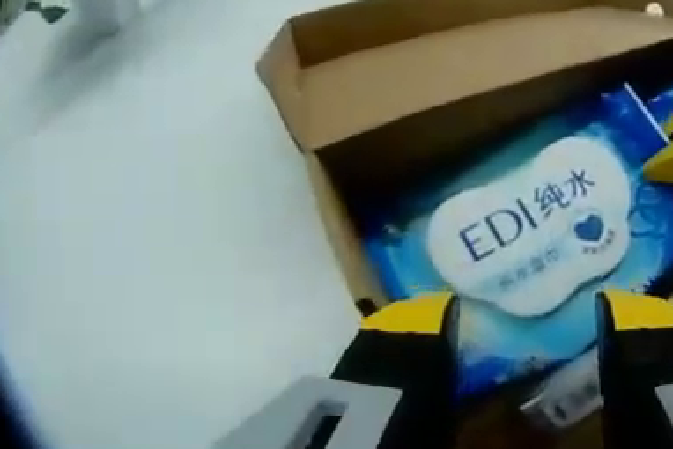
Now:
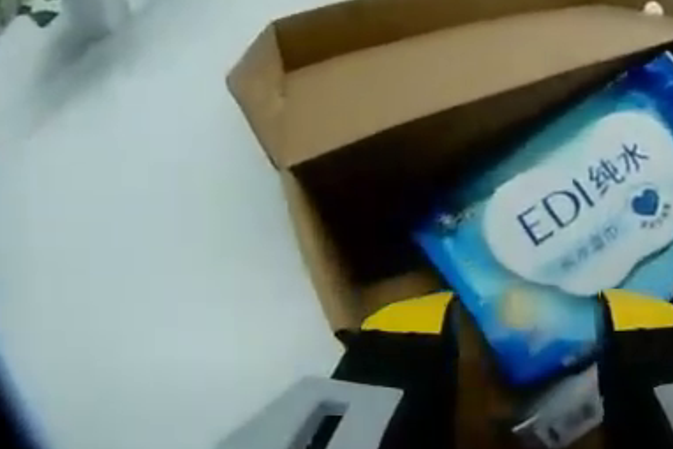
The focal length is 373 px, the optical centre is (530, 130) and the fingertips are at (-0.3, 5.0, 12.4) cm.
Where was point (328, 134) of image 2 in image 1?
[349, 121]
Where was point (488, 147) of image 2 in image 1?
[486, 141]
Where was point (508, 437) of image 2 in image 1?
[516, 415]
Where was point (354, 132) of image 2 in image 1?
[376, 119]
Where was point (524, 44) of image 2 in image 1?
[531, 42]
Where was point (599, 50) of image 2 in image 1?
[603, 47]
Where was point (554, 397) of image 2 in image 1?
[557, 379]
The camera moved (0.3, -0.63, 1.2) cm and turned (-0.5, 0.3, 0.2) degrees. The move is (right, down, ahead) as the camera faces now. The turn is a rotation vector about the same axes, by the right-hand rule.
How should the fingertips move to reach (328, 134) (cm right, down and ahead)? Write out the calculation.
In image 1: (349, 121)
Lens distortion: too large to triangulate
Depth ≈ 13.3 cm
Right of the camera ≈ -8.0 cm
Down from the camera ≈ 0.2 cm
From the fingertips = (right, down, depth) - fingertips = (-8.0, 0.2, 13.3) - (-0.3, 5.0, 12.4) = (-7.7, -4.8, 0.9) cm
Between the fingers? no
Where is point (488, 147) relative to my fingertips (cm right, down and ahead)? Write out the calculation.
In image 1: (486, 141)
Lens distortion: small
Without the rotation = (486, 141) rotated by (0.5, -0.3, -0.2) degrees = (484, 138)
Parallax in y = 138 - 147 = -9 px, too small to triangulate
Depth ≈ 18.0 cm
Right of the camera = (x - centre x) × depth / focal length = (488 - 530) × 18.0 / 373 = -2.0 cm
Down from the camera = (y - centre y) × depth / focal length = (147 - 130) × 18.0 / 373 = 0.8 cm
From the fingertips = (right, down, depth) - fingertips = (-2.0, 0.8, 18.0) - (-0.3, 5.0, 12.4) = (-1.7, -4.2, 5.6) cm
Between the fingers? no
